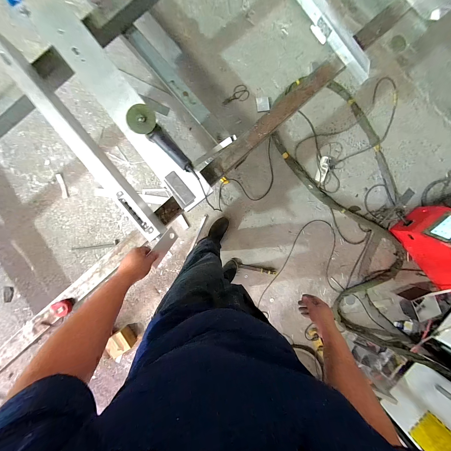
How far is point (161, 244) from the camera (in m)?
0.62
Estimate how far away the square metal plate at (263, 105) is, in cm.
131.6
